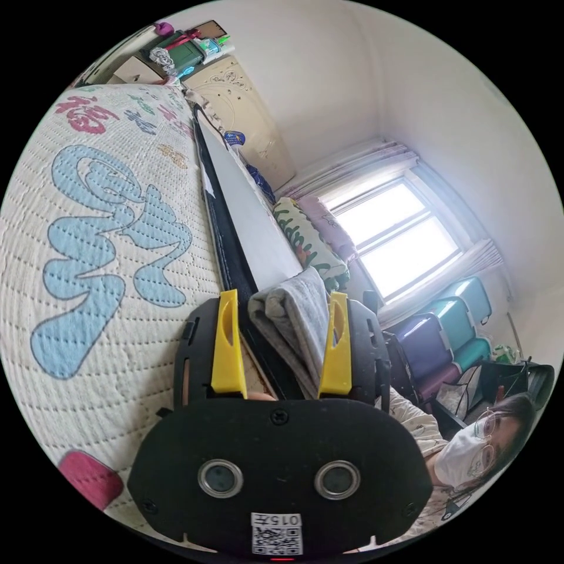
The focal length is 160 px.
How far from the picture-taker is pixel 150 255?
0.363 ft

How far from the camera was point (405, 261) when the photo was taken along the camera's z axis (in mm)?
1922

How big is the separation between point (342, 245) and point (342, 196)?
49.97 inches

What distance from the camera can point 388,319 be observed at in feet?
5.054

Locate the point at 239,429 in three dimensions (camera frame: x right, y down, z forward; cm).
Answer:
(-1.5, 4.6, 4.1)

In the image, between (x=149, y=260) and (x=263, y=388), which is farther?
(x=263, y=388)

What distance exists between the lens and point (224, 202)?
0.307 meters

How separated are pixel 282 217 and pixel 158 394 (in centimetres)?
173.4

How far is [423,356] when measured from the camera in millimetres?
989

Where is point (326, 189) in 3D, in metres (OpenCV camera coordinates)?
(0.612, -1.435, 2.114)

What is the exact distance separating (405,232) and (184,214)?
2704 mm

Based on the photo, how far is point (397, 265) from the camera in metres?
1.962

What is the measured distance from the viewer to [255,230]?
1.384ft

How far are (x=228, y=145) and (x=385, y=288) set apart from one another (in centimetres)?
251.3

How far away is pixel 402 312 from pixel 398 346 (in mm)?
662

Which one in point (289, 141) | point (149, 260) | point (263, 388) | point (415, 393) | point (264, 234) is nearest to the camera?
point (149, 260)

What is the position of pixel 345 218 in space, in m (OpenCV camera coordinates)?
(0.959, -1.099, 2.394)

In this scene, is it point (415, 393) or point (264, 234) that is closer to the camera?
point (264, 234)

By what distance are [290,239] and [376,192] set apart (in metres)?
1.957

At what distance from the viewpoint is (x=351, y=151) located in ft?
7.029

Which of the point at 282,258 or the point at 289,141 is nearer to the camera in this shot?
the point at 282,258

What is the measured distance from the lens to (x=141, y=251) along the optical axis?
102 mm

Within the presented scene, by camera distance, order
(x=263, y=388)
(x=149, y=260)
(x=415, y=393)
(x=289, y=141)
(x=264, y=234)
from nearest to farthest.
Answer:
(x=149, y=260) < (x=263, y=388) < (x=264, y=234) < (x=415, y=393) < (x=289, y=141)
